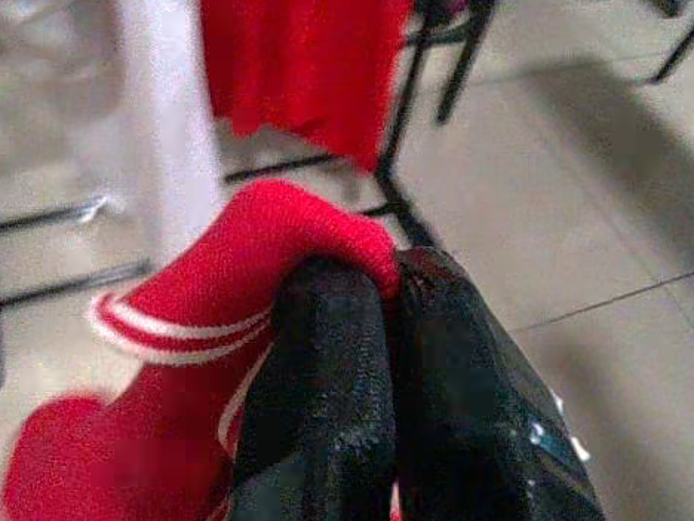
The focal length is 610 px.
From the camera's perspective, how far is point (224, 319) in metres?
0.089

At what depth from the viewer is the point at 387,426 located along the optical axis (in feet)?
0.202

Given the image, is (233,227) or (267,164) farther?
(267,164)

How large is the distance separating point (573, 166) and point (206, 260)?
1.166m

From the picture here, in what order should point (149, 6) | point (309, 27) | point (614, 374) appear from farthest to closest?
point (614, 374) > point (309, 27) > point (149, 6)

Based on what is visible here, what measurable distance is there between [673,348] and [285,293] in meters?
1.026

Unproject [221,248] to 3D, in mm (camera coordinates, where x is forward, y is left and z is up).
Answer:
(86, 18, 2)

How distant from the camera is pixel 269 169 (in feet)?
3.344

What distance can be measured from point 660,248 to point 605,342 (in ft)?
0.785

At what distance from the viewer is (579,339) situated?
0.940m

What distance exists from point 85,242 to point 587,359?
0.767 meters

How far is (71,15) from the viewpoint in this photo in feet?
1.788

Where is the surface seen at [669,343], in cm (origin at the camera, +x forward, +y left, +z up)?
(96.0, -50.5, -12.9)

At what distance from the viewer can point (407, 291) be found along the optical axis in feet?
0.270

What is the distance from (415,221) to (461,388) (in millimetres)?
921

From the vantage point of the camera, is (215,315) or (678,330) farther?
(678,330)

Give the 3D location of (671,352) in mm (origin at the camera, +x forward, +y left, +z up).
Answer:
(952, -502, -142)

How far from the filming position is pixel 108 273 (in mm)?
841

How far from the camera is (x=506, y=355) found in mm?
70

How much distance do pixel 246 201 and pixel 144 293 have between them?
0.025 meters

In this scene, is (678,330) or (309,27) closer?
(309,27)

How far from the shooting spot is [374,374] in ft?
0.213

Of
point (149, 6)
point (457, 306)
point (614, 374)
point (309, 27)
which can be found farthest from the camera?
point (614, 374)
